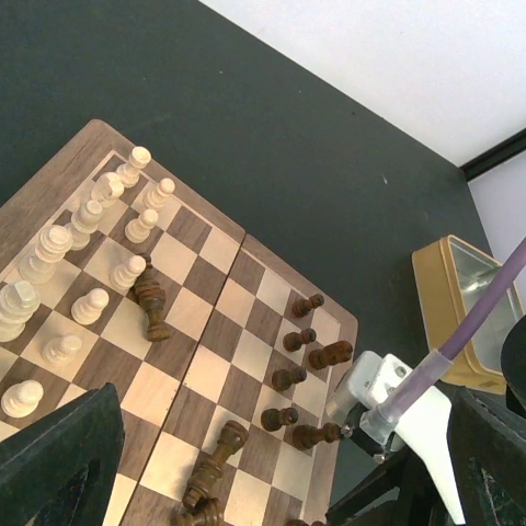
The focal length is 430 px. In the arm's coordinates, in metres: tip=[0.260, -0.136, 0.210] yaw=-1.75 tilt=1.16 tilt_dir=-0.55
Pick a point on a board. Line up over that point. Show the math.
Board: at (196, 380)
Spot straight below the gripper: (43, 483)
Error right in the picture ≈ 0.069 m
Error up in the picture ≈ 0.065 m
Picture right, in the arm's axes = (cos(yaw), sin(yaw)) = (cos(-1.75), sin(-1.75)) = (-0.178, -0.984)
Picture up, in the arm's axes = (-sin(yaw), cos(yaw)) = (0.984, -0.178)
Move = error right * picture right + error up * picture up = 0.069 * (-0.178, -0.984) + 0.065 * (0.984, -0.178) = (0.052, -0.079) m
Goal = tip + move = (0.260, -0.136) + (0.052, -0.079) = (0.312, -0.215) m
Distance to move = sqrt(0.052^2 + (-0.079)^2) = 0.095 m
Lined up to begin with (within 0.02 m)? 0.095 >= 0.02, so no
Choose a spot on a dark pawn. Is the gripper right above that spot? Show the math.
Dark pawn: at (294, 340)
Spot straight below the gripper: (43, 483)
Error right in the picture ≈ 0.143 m
Error up in the picture ≈ 0.111 m
Picture right, in the arm's axes = (cos(yaw), sin(yaw)) = (cos(-1.75), sin(-1.75)) = (-0.178, -0.984)
Picture up, in the arm's axes = (-sin(yaw), cos(yaw)) = (0.984, -0.178)
Move = error right * picture right + error up * picture up = 0.143 * (-0.178, -0.984) + 0.111 * (0.984, -0.178) = (0.084, -0.160) m
Goal = tip + move = (0.260, -0.136) + (0.084, -0.160) = (0.344, -0.296) m
Distance to move = sqrt(0.084^2 + (-0.160)^2) = 0.181 m
Lined up (within 0.02 m)? 0.181 >= 0.02, so no
